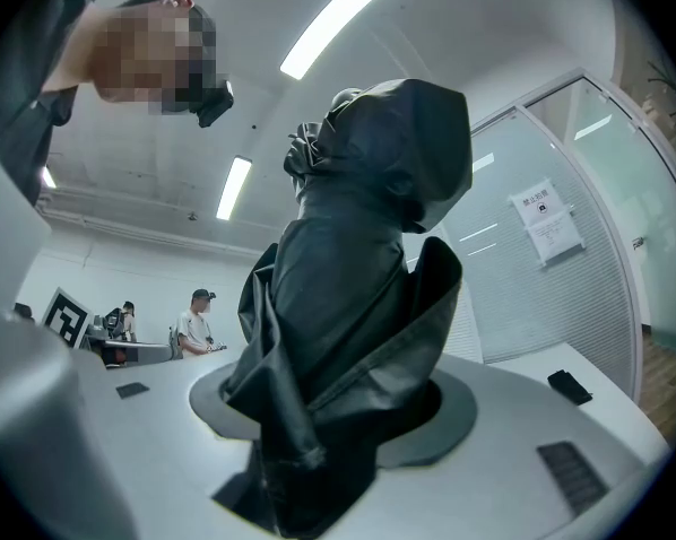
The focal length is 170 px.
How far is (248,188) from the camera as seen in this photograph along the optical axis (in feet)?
8.371

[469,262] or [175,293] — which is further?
[175,293]

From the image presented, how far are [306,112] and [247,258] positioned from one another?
2890 millimetres

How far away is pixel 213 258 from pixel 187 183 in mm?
1477

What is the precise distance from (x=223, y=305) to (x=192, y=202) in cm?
205.3

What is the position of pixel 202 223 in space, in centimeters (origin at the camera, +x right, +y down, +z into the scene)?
(-244.1, -82.8, 253.7)

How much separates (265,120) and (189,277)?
286.3cm

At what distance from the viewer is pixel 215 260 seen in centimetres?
293.5

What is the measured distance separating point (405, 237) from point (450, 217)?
37.7 cm

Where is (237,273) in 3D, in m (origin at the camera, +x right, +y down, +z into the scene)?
(-2.004, 0.095, 3.140)

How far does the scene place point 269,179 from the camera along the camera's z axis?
2.478 meters

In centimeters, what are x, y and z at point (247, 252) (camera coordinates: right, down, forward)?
(-175.5, -32.8, 305.1)

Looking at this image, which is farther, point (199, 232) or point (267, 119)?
point (199, 232)

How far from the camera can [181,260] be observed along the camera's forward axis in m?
2.502

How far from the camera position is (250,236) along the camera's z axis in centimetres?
325.4

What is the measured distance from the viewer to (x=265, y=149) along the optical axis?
2007 mm

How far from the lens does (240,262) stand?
127.92 inches

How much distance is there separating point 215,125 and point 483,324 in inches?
133.50

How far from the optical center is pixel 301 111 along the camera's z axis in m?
1.583

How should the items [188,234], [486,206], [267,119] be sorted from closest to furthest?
1. [486,206]
2. [267,119]
3. [188,234]

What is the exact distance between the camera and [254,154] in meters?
2.036

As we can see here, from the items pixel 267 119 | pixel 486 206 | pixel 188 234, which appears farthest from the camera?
pixel 188 234

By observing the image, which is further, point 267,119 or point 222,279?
point 222,279
